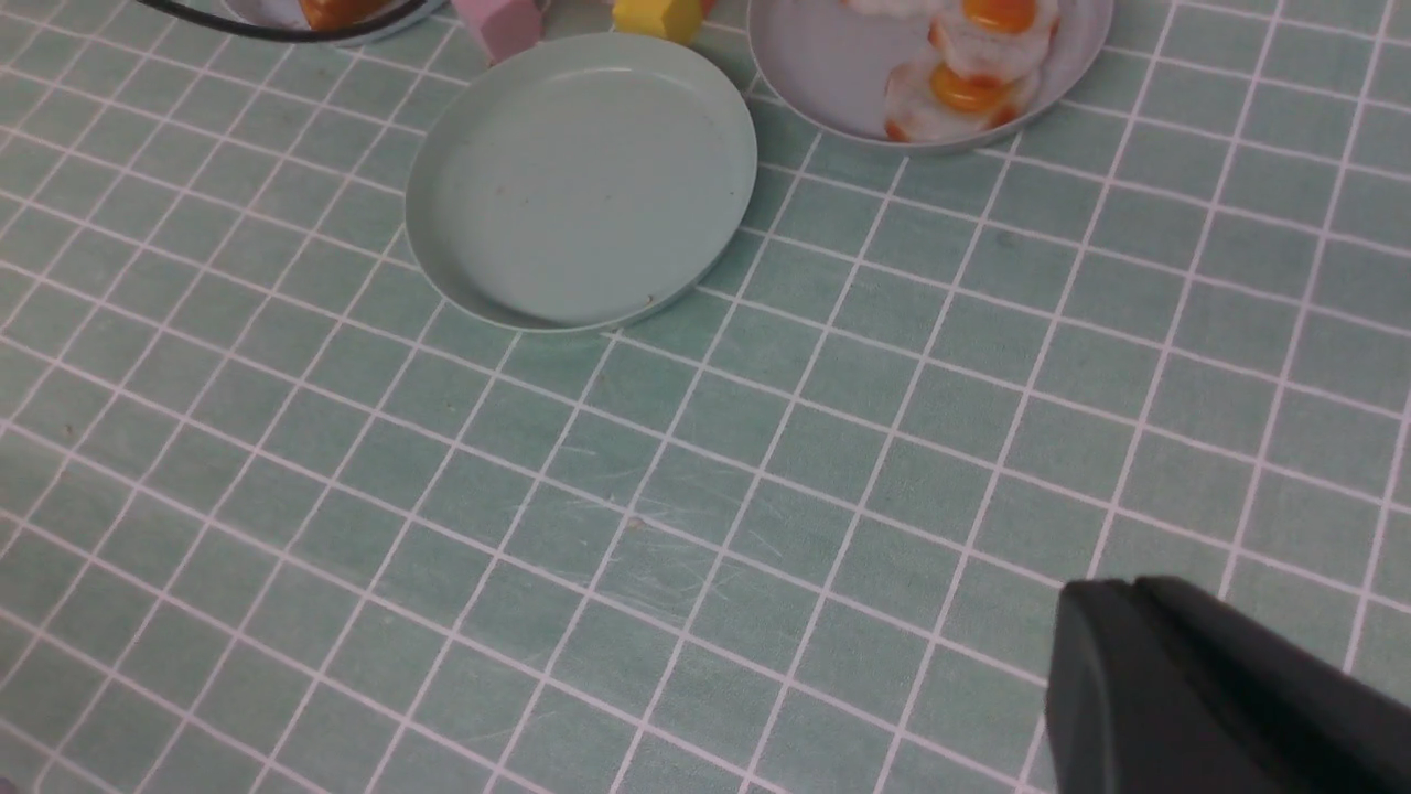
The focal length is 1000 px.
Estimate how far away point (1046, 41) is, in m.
0.521
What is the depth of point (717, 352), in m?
0.489
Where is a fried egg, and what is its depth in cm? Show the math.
Location: (943, 106)
Edge pixels: (884, 94), (1034, 94)
Size in pixels = 1034 - 884 = 150 px
Real size: about 7.5 cm
Depth = focal length * real size / size in pixels = 1000 * 7.5 / 150 = 50.0 cm
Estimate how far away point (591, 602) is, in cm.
44.5
